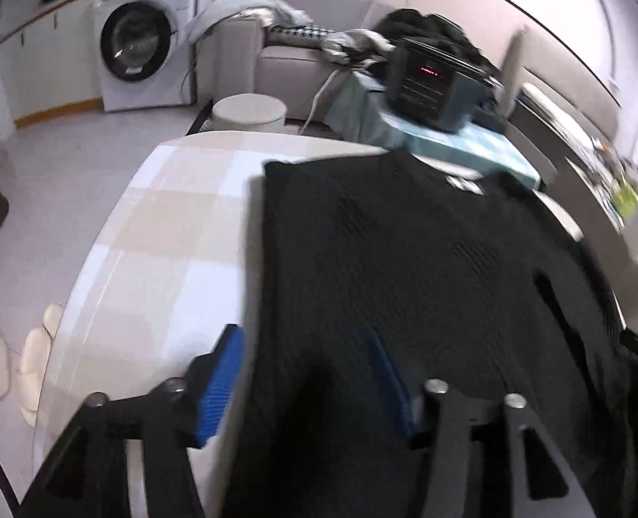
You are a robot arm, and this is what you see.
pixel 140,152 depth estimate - 108.3 centimeters.
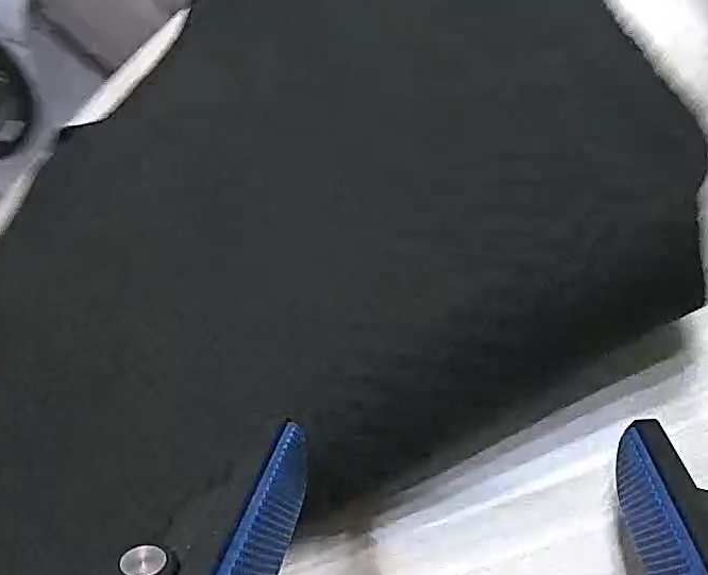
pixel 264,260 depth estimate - 22.3 centimeters.
